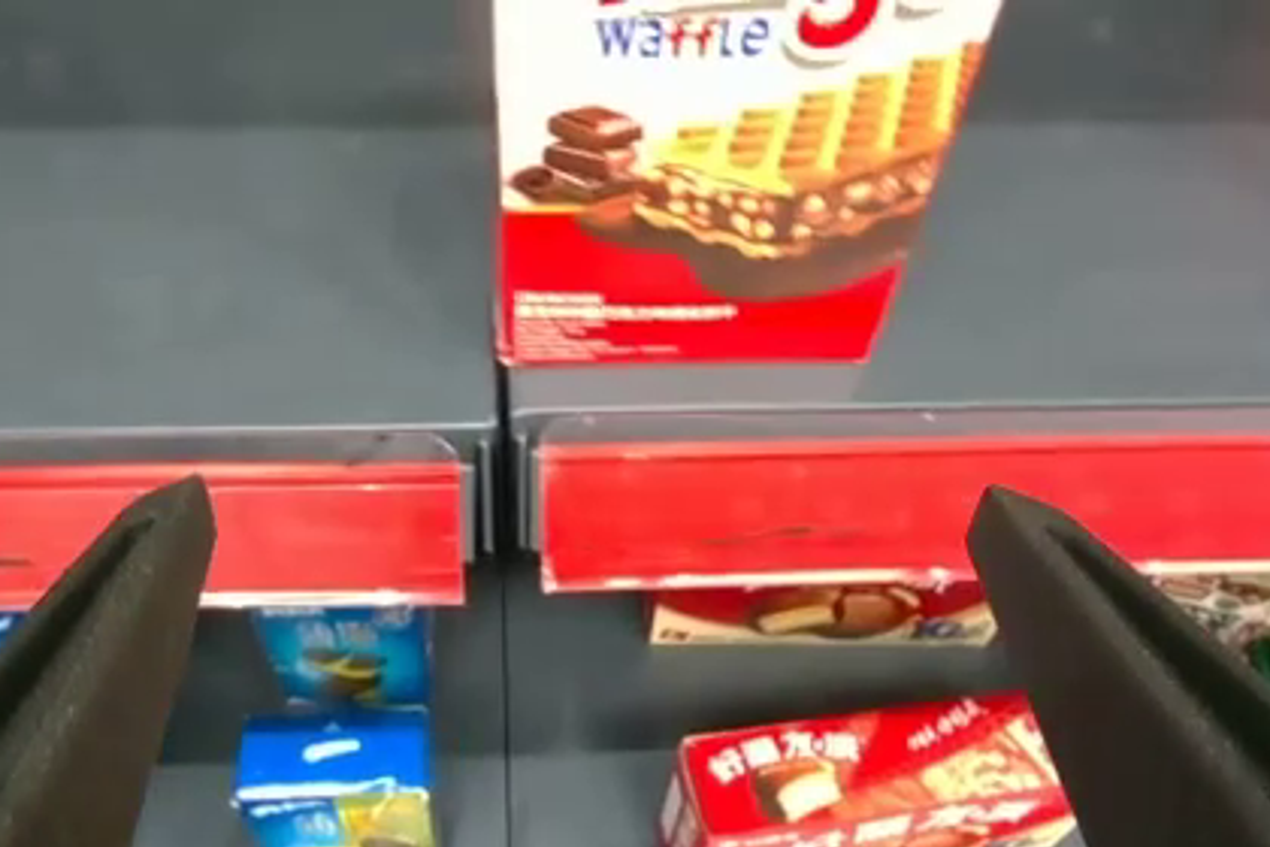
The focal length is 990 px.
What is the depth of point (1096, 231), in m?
0.295
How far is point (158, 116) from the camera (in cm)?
32.9
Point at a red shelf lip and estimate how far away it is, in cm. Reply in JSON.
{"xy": [730, 509], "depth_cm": 25.3}
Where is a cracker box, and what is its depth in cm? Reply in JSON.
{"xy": [724, 125], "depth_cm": 20.7}
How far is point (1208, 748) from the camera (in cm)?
8.2
